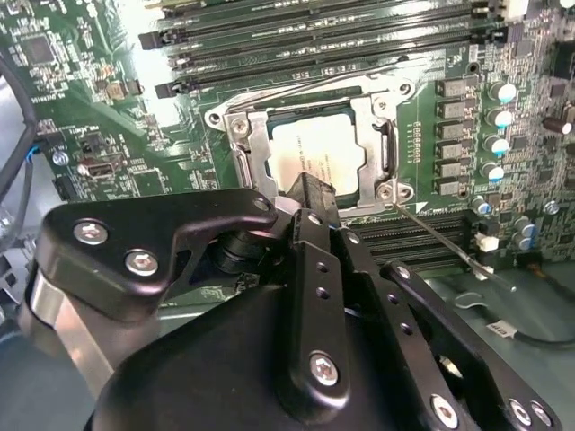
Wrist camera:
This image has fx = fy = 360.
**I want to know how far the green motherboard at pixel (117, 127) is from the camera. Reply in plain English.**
It's roughly 18.6 cm from the lens.

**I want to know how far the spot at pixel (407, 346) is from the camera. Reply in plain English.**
It's roughly 7.8 cm from the lens.

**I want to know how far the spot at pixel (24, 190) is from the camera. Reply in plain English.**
It's roughly 16.2 cm from the lens.

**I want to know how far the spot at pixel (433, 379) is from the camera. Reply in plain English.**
It's roughly 7.2 cm from the lens.

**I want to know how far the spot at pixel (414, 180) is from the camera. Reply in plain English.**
It's roughly 19.7 cm from the lens.

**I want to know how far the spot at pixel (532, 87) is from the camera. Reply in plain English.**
It's roughly 17.3 cm from the lens.

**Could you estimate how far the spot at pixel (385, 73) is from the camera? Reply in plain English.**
Close to 17.0 cm.

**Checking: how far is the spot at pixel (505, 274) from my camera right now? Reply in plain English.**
Approximately 22.3 cm.

